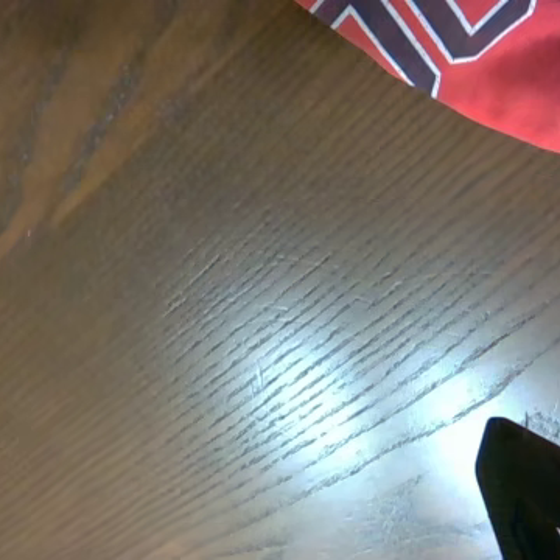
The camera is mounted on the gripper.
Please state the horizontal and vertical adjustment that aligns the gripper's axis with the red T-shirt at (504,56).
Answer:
Right 0.086 metres / up 0.069 metres
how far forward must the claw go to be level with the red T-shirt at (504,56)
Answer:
0.098 metres
